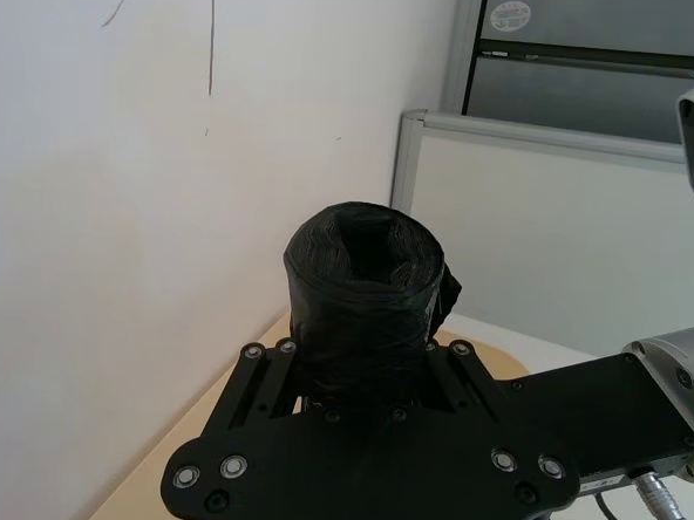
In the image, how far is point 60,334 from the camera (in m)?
0.237

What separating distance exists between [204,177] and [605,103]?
1052 millimetres

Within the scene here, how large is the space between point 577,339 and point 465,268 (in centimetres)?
20.8

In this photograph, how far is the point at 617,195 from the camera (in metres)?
0.650

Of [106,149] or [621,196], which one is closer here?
[106,149]

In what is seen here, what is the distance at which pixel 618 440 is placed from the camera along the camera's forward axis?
0.156 meters

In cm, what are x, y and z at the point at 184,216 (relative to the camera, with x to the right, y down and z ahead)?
(-10.7, -2.9, 30.1)

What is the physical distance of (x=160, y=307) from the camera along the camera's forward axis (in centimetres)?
30.6

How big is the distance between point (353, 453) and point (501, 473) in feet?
0.106

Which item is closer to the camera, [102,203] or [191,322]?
[102,203]

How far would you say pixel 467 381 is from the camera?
139 mm

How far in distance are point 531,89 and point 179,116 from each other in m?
1.024

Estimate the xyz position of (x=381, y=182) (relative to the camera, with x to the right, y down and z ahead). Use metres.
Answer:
(0.053, -0.120, 0.715)

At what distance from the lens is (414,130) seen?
2.326ft

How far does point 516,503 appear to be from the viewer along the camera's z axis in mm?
89

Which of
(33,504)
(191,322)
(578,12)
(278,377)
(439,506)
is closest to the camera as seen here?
(439,506)

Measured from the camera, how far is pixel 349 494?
9.4cm

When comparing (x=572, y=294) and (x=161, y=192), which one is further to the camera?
(x=572, y=294)

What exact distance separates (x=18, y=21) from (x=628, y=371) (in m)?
0.271

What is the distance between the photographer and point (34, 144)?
194 millimetres

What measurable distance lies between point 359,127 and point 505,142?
247 mm

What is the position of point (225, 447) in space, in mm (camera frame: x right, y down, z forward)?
(-29, 45, 110)

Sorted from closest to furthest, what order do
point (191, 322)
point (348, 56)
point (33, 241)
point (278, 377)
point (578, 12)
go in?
1. point (278, 377)
2. point (33, 241)
3. point (191, 322)
4. point (348, 56)
5. point (578, 12)
